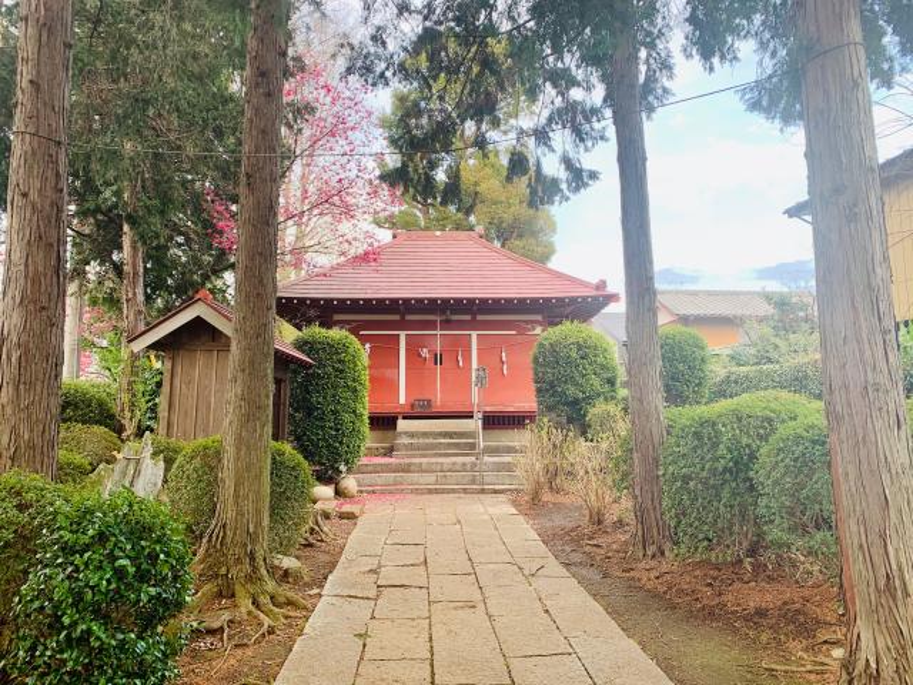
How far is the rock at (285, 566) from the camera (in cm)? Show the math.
Edge pixels: (273, 568), (304, 568)
Actual span ≈ 24.4 cm
Span in pixels = 304 - 273 = 31 px
Focal length ≈ 560 px
Depth = focal length · actual span / span in pixels = 560 · 24.4 / 31 = 440.8 cm
